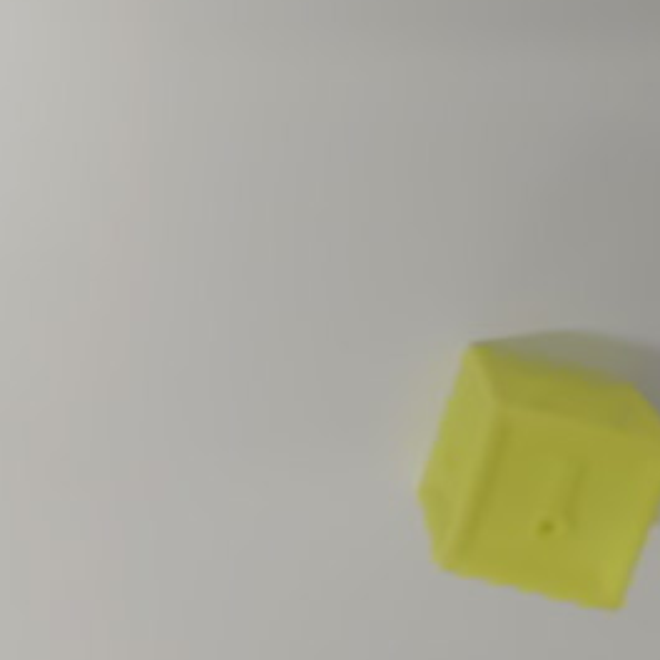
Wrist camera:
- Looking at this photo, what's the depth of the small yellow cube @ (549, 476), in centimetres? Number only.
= 35.2
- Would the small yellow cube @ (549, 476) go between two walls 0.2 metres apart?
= Yes
